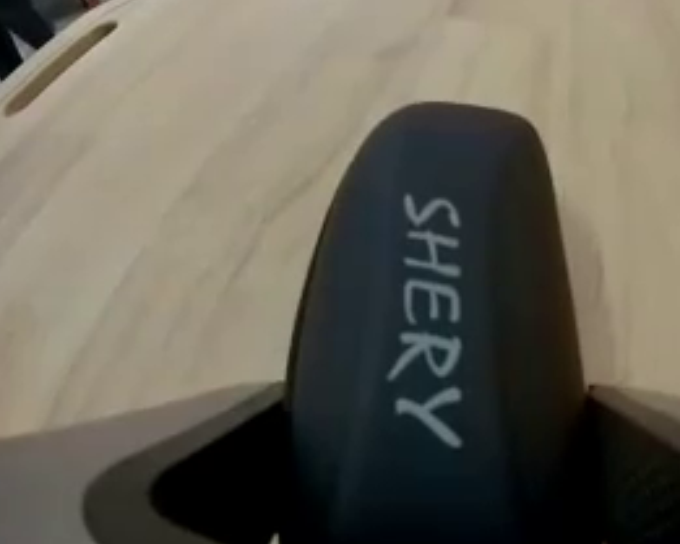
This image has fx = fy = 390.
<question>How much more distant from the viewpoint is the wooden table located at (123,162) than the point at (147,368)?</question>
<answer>5.2 centimeters.</answer>
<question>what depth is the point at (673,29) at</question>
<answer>18.3 centimeters.</answer>
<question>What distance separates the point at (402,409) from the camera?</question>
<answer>8.8 centimeters.</answer>
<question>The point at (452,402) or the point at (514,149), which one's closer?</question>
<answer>The point at (452,402).</answer>
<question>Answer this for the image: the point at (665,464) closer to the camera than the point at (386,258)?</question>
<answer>Yes.</answer>
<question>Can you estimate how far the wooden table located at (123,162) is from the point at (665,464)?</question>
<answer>23.3 centimeters.</answer>
